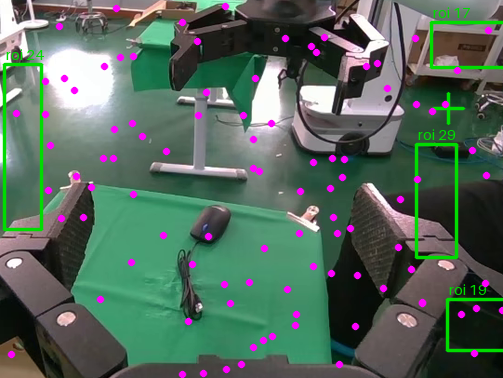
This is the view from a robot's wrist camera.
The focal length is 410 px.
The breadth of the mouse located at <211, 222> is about 6 centimeters.
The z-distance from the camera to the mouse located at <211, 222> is 80 centimeters.
